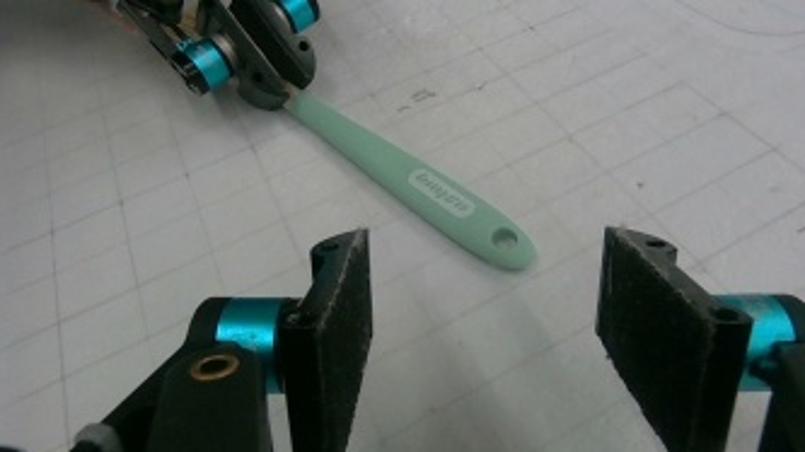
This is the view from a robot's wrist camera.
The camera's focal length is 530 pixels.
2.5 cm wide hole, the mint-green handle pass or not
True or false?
true

